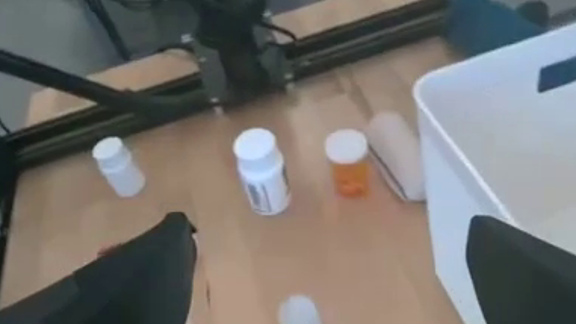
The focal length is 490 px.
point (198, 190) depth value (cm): 59.9
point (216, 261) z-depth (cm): 52.4
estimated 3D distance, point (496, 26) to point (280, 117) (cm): 29.4
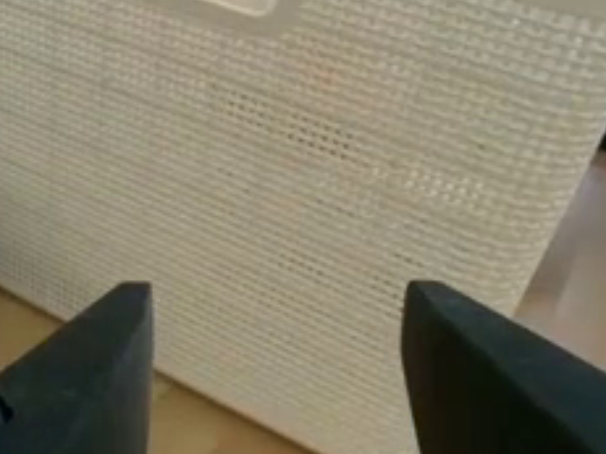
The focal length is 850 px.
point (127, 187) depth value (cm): 30.4
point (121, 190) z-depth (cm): 30.6
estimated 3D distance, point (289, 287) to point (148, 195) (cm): 6.0
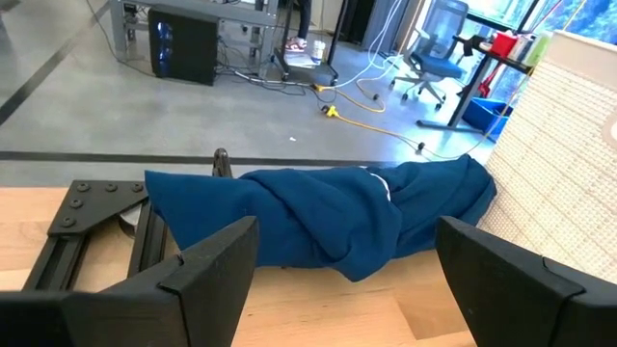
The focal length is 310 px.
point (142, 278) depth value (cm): 6.4
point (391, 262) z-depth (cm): 30.5
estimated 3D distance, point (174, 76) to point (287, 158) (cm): 125.1
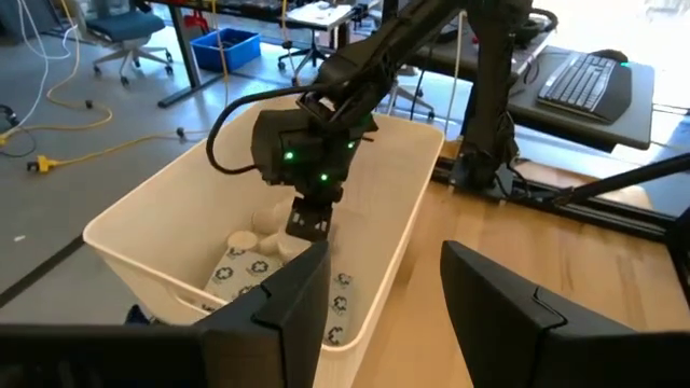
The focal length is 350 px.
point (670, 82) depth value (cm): 266.4
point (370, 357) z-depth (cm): 47.9
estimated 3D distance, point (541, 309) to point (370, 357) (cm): 46.1
